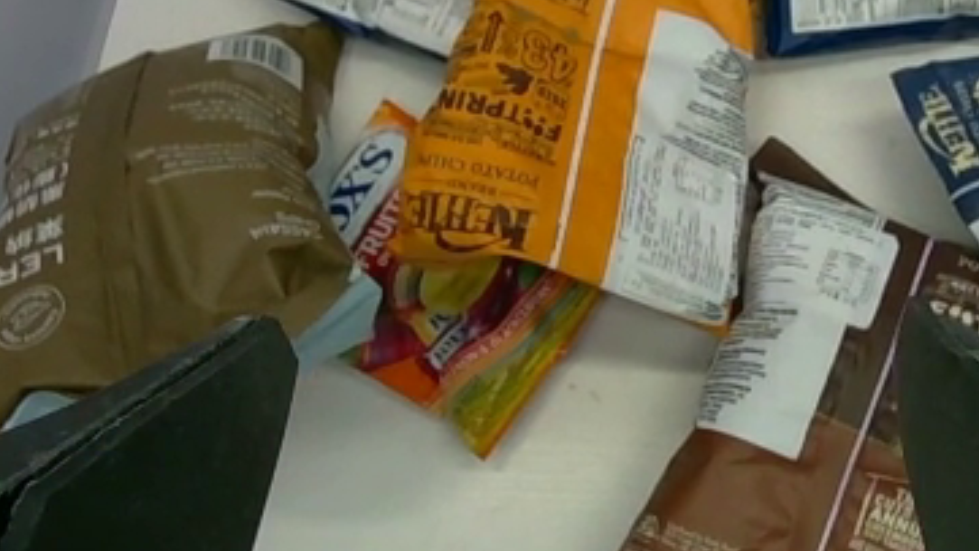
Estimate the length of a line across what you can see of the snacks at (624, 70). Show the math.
Real span ≈ 13.3 cm
Endpoints: (463, 34), (744, 98)
Apparent span = √((744 - 463)² + (98 - 34)²) = 288 px
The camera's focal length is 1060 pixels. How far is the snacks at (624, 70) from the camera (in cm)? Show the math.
Distance = focal length · real span / apparent span = 1060 · 13.3 / 288 = 49.0 cm
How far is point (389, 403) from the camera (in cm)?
50.8
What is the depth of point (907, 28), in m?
0.540
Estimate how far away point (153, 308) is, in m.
0.390
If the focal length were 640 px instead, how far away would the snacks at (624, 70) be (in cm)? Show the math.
Distance = focal length · real span / apparent span = 640 · 13.3 / 288 = 29.6 cm
